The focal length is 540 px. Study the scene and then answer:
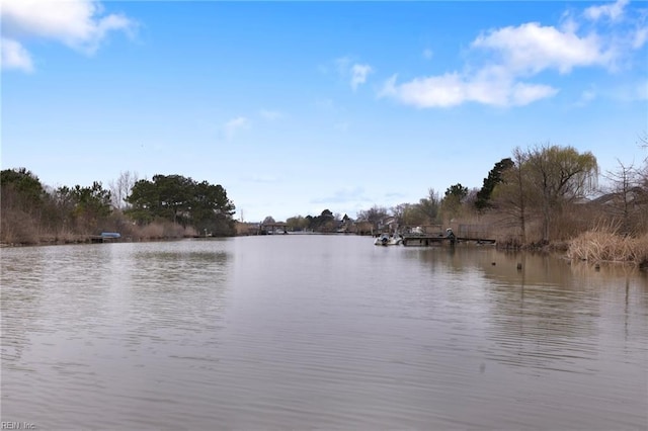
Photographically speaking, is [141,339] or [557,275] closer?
[141,339]

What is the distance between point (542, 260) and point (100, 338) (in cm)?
2838

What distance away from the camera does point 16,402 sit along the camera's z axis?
5.83 m

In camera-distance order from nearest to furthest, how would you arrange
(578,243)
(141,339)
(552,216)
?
(141,339), (578,243), (552,216)

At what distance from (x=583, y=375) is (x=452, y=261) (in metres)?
25.8

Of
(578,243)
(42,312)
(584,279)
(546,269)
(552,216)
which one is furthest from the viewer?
(552,216)

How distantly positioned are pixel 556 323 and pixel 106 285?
12.9m

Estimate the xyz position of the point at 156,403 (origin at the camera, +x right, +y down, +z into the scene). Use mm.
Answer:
(-1814, 2033, 5859)

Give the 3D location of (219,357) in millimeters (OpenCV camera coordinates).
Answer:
(-1522, 2066, 7859)

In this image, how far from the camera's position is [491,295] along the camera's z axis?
15.5 m

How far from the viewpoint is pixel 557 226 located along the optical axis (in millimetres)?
44969

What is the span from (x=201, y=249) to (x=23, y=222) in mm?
15575

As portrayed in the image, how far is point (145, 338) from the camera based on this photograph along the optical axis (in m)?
9.12

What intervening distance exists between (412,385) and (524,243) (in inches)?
1762

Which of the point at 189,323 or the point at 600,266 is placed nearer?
the point at 189,323

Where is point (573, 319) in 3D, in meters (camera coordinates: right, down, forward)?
(5.23, 2.17, 11.34)

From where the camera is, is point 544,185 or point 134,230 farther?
point 134,230

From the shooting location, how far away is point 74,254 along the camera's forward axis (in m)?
35.1

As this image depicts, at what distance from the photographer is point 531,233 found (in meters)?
47.8

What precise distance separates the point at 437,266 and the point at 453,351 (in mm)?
19967

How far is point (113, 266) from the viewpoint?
83.6ft

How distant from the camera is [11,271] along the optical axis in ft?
70.0

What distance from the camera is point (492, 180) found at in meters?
71.8
